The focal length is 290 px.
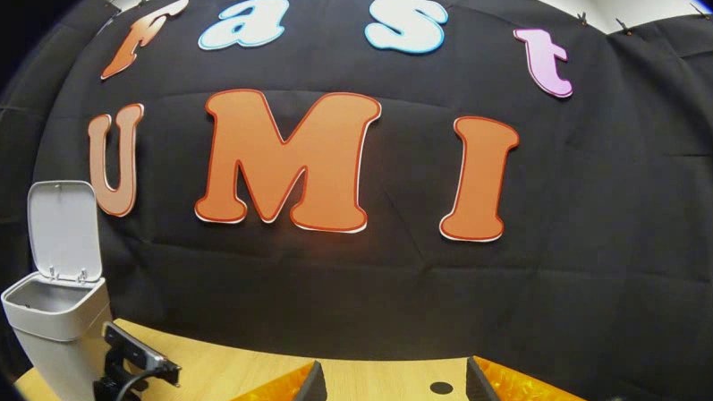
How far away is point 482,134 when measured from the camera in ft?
1.79

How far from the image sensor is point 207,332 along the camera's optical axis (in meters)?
0.56

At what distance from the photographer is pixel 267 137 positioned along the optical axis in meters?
0.52

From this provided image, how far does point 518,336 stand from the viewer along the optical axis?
58.0 centimetres

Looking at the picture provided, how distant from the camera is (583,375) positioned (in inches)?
21.17

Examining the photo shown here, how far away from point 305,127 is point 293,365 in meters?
0.58

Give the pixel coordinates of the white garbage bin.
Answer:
(57, 314)

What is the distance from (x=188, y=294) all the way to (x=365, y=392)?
464mm

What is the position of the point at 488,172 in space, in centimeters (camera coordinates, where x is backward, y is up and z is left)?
(-55.2, 7.4, -27.4)

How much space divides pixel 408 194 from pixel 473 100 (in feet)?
0.91

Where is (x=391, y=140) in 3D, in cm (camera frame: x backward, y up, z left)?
(-53.8, 13.3, -6.5)

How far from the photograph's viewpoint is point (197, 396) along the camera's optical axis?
0.36 m

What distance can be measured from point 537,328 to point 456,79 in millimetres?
729

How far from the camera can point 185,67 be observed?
0.52 m

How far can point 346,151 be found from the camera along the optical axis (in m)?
0.53
